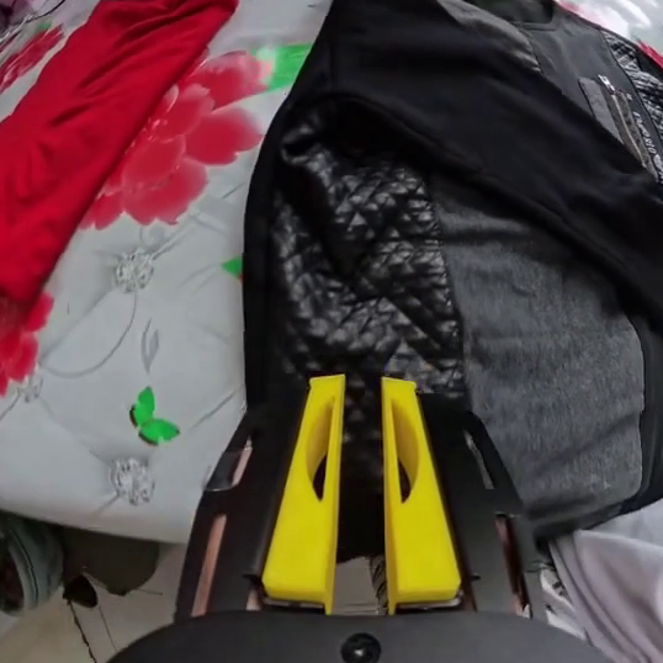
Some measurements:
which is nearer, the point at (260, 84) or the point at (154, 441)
point at (154, 441)
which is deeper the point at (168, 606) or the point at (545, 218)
point at (168, 606)
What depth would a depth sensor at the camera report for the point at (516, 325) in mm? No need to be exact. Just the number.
196
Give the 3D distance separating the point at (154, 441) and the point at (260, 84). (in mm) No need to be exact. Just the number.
281
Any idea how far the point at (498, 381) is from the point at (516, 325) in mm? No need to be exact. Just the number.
39
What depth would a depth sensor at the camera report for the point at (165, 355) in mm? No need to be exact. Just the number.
209
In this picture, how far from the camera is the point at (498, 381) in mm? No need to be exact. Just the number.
187
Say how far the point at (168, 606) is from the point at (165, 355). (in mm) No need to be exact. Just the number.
1418
